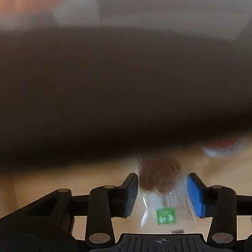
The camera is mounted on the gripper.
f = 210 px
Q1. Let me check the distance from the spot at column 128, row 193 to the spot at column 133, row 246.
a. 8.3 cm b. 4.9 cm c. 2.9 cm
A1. b

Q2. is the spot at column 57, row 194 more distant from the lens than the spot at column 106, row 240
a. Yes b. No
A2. a

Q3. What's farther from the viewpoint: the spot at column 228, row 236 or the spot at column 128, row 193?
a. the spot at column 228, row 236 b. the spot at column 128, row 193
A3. b

